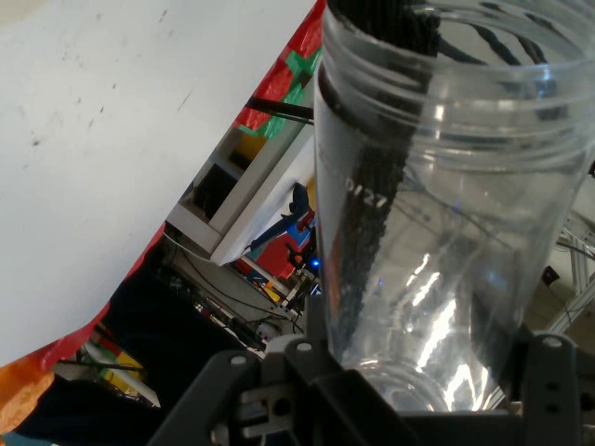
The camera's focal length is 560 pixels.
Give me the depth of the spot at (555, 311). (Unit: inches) approximately 149.4 in
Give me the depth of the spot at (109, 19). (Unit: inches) approximately 12.4 in
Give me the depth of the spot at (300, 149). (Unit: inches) approximately 46.1 in
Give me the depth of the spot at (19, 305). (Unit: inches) approximately 18.0 in
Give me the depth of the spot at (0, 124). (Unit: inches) approximately 11.4 in
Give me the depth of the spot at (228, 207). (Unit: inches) approximately 43.6 in
